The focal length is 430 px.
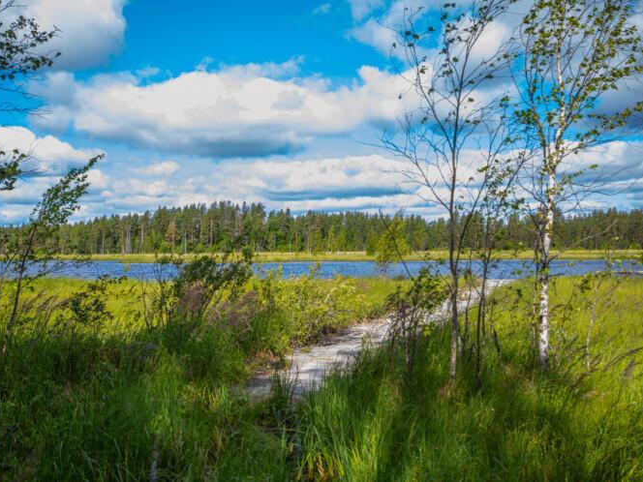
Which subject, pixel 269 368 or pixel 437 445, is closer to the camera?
pixel 437 445

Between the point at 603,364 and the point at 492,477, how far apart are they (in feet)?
12.3

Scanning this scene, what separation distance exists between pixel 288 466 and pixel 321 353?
14.7 ft

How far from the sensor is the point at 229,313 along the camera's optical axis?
22.9 ft

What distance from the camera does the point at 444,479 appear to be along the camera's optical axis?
2.69 m

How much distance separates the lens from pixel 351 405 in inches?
145

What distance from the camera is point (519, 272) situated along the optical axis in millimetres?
4748

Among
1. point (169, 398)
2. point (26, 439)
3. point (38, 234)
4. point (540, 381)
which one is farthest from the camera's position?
point (38, 234)

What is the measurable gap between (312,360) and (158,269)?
319 cm

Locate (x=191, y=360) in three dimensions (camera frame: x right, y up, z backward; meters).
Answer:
(-1.60, -1.47, -5.31)

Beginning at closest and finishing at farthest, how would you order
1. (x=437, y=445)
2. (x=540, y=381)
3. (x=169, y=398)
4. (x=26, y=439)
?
(x=26, y=439)
(x=437, y=445)
(x=169, y=398)
(x=540, y=381)

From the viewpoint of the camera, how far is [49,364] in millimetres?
4601

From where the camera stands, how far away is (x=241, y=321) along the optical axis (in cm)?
697

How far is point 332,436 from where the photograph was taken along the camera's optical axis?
3101 mm

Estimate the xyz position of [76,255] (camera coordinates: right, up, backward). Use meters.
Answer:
(-3.38, -0.19, -5.95)

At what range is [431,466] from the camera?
2823mm

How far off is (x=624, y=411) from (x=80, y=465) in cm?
443

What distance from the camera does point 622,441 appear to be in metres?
3.29

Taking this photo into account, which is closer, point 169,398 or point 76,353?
point 169,398

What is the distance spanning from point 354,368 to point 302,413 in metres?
1.02

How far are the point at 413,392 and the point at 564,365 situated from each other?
7.08ft

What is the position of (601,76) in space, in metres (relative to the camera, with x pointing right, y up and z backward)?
(3.16, 1.85, -4.86)

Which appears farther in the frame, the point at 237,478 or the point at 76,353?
the point at 76,353
